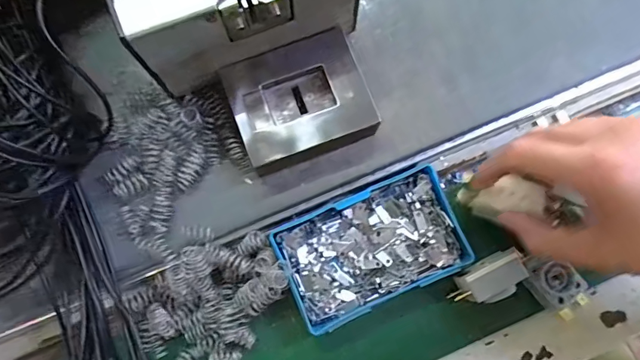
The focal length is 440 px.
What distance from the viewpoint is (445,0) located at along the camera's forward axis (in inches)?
11.82

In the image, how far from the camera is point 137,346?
273 millimetres

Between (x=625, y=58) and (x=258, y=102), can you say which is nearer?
(x=258, y=102)

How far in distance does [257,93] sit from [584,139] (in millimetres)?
179

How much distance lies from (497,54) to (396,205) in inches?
4.80

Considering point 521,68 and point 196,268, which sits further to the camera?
point 521,68

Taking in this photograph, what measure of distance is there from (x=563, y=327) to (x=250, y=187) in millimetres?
226

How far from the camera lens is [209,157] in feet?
0.90

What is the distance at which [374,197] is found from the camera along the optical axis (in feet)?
0.97

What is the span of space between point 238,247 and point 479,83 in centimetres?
19.1

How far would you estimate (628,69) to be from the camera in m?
0.31

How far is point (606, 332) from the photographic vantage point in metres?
0.29

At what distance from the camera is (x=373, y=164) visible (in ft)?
0.91

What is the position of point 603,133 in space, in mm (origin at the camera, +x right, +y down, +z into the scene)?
(137, -22, 212)

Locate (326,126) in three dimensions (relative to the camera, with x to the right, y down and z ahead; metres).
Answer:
(0.004, -0.032, 0.259)

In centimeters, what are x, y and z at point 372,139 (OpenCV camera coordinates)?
(3.4, -2.6, 28.2)

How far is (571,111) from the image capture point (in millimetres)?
321

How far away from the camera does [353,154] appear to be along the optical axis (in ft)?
0.92

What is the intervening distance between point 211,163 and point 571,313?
0.835ft

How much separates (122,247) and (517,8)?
30.3cm
